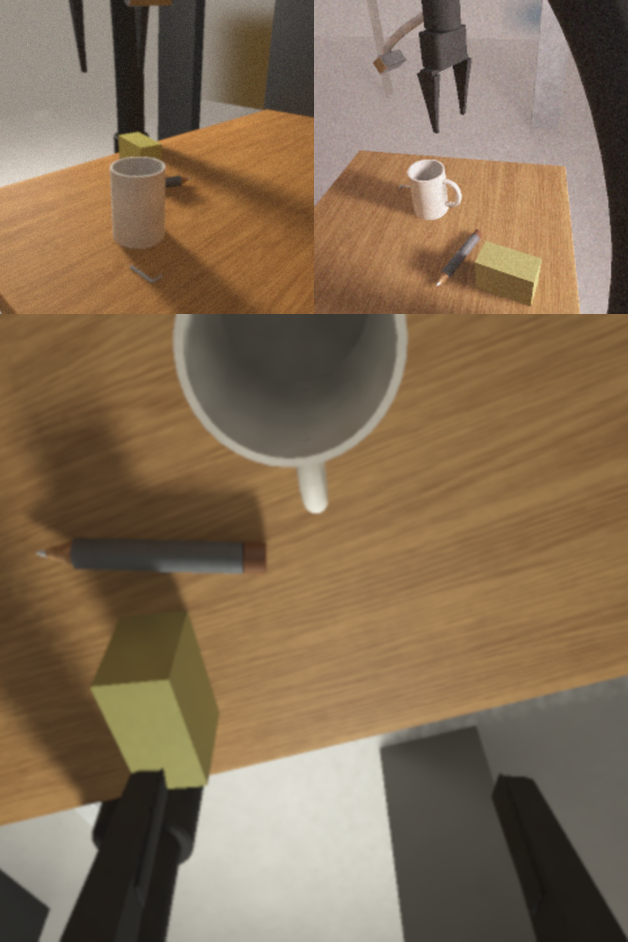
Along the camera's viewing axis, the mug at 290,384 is 278 mm out.
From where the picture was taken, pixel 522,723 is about 1719 mm away.
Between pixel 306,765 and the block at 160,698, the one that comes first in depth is the block at 160,698.
